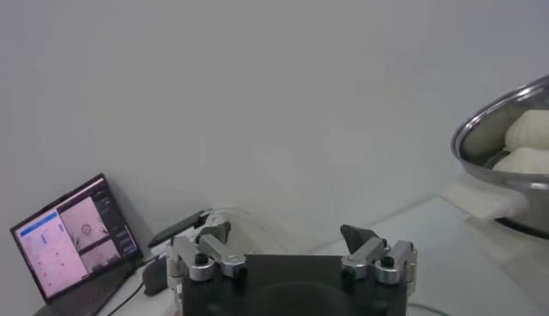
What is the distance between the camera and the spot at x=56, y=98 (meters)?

Roughly 0.715 m.

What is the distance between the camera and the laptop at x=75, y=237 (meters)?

Roughly 0.772 m.

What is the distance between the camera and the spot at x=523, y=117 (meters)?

Roughly 0.398 m.

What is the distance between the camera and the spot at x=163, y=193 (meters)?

Roughly 0.749 m.

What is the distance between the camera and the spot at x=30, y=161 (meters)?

Roughly 0.770 m.

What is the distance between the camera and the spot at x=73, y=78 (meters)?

Roughly 0.698 m.

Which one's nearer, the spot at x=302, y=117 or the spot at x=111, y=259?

The spot at x=302, y=117.

